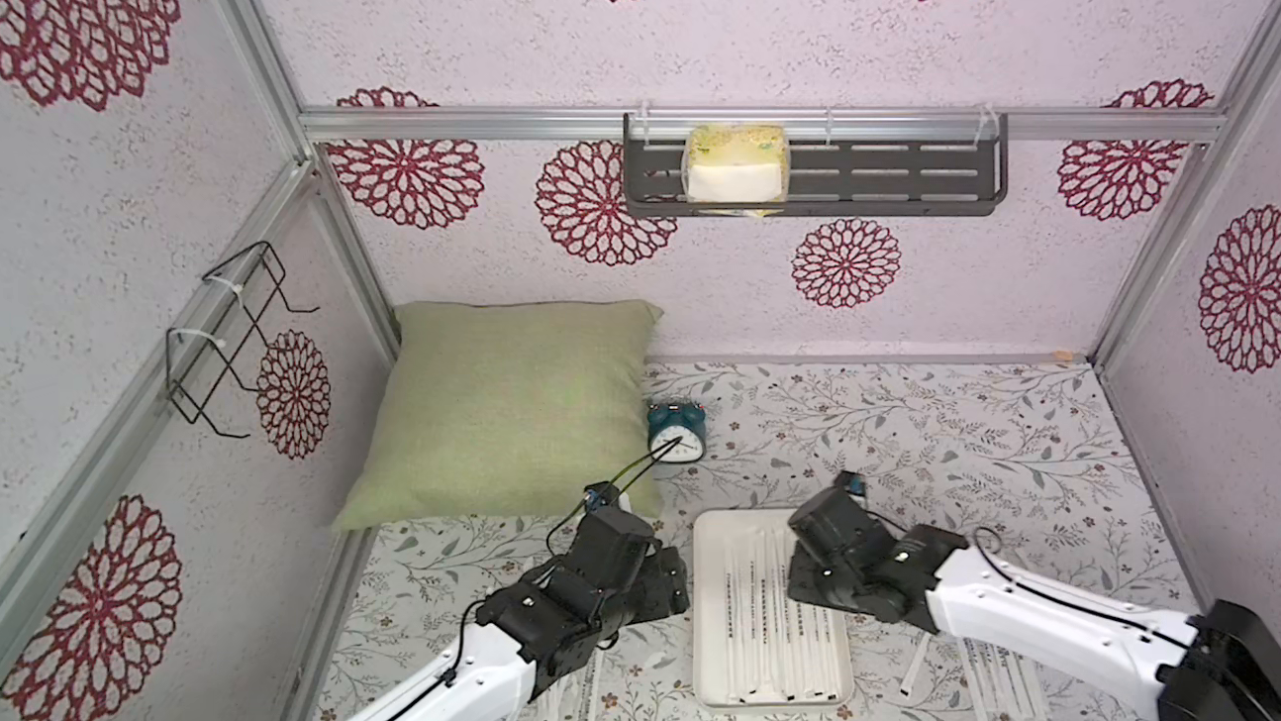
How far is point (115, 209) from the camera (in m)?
0.68
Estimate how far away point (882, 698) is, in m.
0.88
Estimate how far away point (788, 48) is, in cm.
90.0
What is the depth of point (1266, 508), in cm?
92.1
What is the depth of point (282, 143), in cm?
94.1
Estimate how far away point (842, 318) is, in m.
1.24
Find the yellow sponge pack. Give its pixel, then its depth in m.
(731, 166), 0.921 m
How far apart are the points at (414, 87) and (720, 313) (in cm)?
54.1
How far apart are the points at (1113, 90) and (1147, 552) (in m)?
0.61
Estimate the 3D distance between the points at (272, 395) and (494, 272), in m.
0.37
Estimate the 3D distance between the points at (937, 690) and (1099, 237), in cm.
72.5
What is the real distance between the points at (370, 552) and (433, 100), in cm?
60.9
